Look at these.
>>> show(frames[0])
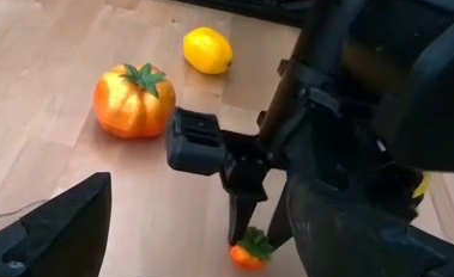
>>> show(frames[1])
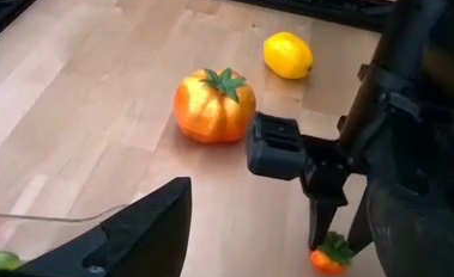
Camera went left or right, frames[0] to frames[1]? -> left
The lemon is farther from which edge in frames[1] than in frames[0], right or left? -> left
